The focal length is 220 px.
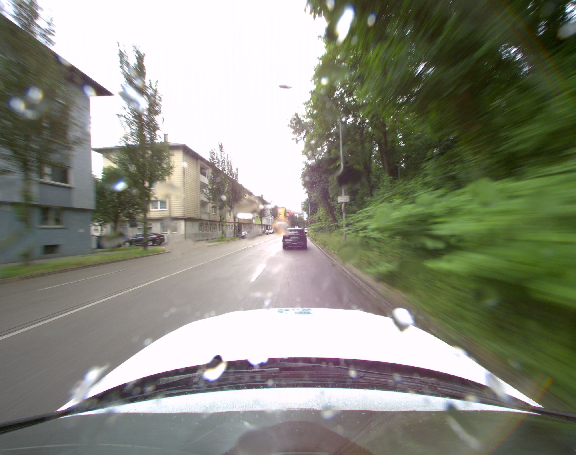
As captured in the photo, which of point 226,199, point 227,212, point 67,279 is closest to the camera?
point 67,279

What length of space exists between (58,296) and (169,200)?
2631cm

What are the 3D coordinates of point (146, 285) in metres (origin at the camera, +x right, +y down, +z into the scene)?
(-4.22, 1.71, 6.27)

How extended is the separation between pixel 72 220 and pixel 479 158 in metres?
22.2

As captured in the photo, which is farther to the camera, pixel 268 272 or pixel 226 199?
pixel 226 199

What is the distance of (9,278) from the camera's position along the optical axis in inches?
316

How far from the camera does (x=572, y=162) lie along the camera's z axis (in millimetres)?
3614

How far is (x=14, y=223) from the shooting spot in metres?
11.8

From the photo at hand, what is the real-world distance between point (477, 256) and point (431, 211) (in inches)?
73.2

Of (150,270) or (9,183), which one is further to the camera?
(9,183)

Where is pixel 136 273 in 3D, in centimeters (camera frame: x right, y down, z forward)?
(-599, 180, 830)

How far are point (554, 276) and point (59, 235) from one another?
21.0 meters

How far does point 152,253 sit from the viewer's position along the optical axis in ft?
52.5

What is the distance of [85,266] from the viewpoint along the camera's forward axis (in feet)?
34.9

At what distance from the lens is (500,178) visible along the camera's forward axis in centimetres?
573

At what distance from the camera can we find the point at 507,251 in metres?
1.71

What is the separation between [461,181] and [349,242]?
4696 mm

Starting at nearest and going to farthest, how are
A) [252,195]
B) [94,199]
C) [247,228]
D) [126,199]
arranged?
[94,199], [126,199], [247,228], [252,195]

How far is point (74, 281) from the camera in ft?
23.7

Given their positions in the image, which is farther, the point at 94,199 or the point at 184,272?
the point at 94,199

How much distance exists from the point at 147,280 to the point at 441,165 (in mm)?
11424

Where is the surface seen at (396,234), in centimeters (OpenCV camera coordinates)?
(241, 20, 497)

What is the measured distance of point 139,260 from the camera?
41.4ft
